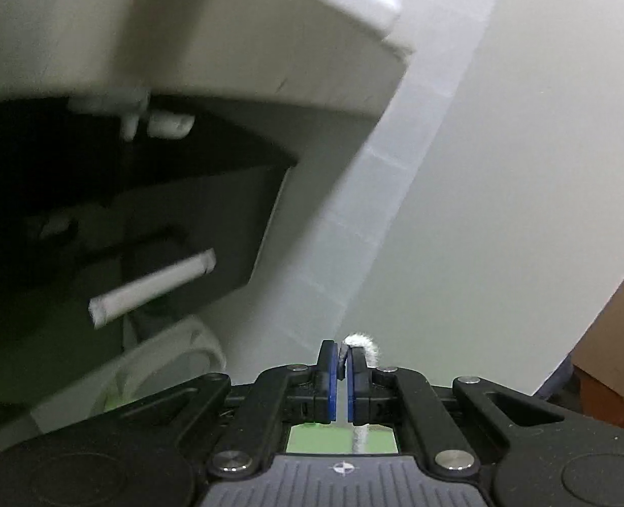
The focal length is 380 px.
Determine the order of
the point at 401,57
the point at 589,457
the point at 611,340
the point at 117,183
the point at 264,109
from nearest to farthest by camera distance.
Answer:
the point at 589,457 < the point at 117,183 < the point at 401,57 < the point at 264,109 < the point at 611,340

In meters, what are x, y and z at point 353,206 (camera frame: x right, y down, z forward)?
(0.051, -0.060, 0.472)

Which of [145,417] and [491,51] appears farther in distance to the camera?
[491,51]

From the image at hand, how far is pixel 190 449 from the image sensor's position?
0.067 m

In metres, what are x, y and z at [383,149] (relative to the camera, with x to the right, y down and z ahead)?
(0.083, -0.124, 0.433)

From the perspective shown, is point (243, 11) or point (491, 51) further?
point (491, 51)

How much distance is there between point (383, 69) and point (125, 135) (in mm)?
264

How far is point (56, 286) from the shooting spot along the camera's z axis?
0.238 meters

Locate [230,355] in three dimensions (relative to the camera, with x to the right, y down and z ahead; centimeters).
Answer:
(-15.1, 18.5, 66.4)

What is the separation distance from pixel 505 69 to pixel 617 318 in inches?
66.85

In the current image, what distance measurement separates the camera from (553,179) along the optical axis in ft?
1.124

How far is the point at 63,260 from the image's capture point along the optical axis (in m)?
0.233

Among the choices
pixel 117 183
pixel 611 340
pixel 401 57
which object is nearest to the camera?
pixel 117 183

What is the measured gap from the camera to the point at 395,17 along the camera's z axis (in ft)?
1.014

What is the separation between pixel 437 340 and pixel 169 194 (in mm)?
365

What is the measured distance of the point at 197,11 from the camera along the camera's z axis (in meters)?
0.139

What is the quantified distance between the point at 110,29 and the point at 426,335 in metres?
0.467

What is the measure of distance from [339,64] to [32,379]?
0.370 metres

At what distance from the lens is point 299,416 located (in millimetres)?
96

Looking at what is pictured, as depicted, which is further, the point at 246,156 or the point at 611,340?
the point at 611,340

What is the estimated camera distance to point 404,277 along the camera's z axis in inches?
18.23

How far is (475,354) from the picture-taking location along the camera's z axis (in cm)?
44.1

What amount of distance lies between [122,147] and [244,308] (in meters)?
0.360
